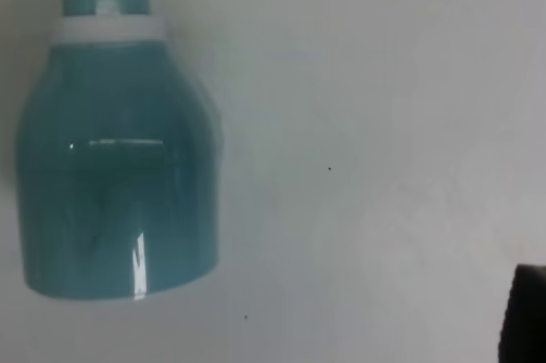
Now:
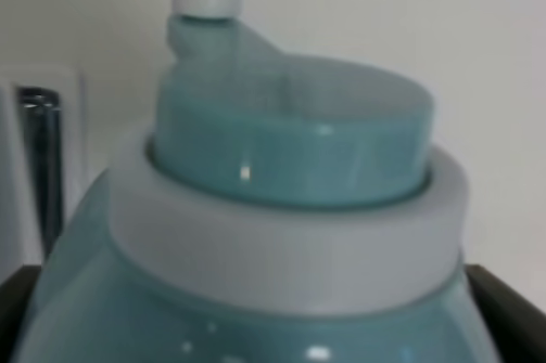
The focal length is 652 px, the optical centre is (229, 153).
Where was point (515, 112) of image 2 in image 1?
[233, 19]
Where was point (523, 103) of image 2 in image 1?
[241, 10]
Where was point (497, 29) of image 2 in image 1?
out of view
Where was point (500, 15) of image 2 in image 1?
out of view
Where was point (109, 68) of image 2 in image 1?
out of view
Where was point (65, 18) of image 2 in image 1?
out of view
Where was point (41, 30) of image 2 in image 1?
out of view
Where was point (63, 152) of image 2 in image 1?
out of view
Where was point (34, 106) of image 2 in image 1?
out of view
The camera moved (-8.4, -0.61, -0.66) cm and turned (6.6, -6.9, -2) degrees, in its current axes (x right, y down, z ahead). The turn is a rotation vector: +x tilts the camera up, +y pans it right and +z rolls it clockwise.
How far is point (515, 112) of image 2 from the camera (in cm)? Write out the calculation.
In image 1: (233, 19)
Lens distortion: small
With the camera's turn undone = (233, 19) rotated by (-6.6, 6.9, 2) degrees = (315, 97)
Shift in x = 315 - 515 = -200 px
Pixels from centre = 315 - 229 = 86 px
Depth = (focal length · move right - pixels from centre · move ahead) / shift = (652 · (-8.4) - 86 · (-0.66)) / (-200) = (-5476.8 - (-56.76)) / (-200) = -5420.04 / (-200) = 27.1 cm
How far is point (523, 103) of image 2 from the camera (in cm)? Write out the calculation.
In image 1: (241, 10)
Lens distortion: small
With the camera's turn undone = (241, 10) rotated by (-6.6, 6.9, 2) degrees = (323, 88)
Shift in x = 323 - 523 = -200 px
Pixels from centre = 323 - 229 = 94 px
Depth = (focal length · move right - pixels from centre · move ahead) / shift = (652 · (-8.4) - 94 · (-0.66)) / (-200) = (-5476.8 - (-62.04)) / (-200) = -5414.76 / (-200) = 27.1 cm
